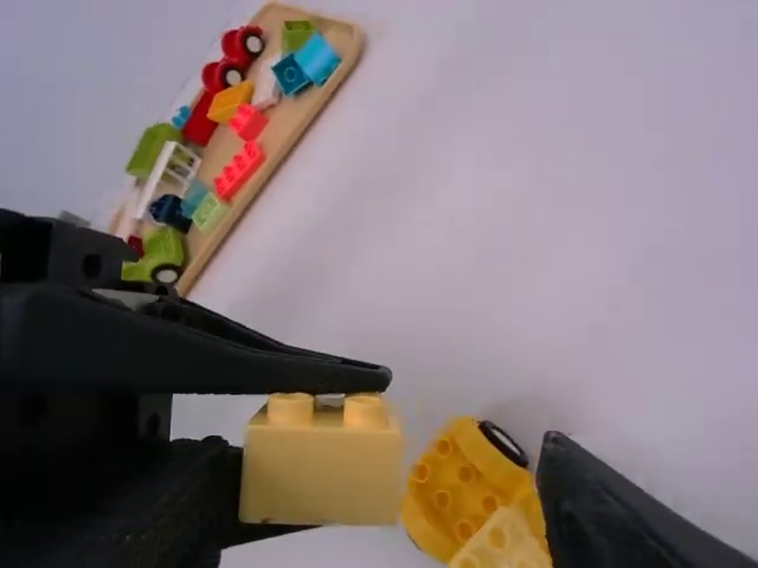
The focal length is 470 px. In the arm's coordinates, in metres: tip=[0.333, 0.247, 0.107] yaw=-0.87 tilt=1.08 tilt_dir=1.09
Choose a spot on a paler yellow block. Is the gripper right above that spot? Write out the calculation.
Paler yellow block: at (503, 543)
Where the gripper would land: (383, 459)
Error right in the image ≈ -0.020 m (measured in the arm's xy plane; from this camera angle, the point appears right of the landing spot)
Error up in the image ≈ -0.016 m
Image right, in the arm's axes = (cos(yaw), sin(yaw)) = (cos(-0.87), sin(-0.87)) = (0.645, -0.764)
Image up, in the arm's axes = (-sin(yaw), cos(yaw)) = (0.764, 0.645)
Move = error right × image right + error up × image up = -0.020 × (0.645, -0.764) + (-0.016) × (0.764, 0.645) = (-0.025, 0.005) m
Target = tip + move = (0.333, 0.247) + (-0.025, 0.005) = (0.308, 0.252) m
Distance to move = √((-0.025)² + 0.005²) = 0.025 m
Lined up (within 0.02 m)? 0.025 ≥ 0.02, so no
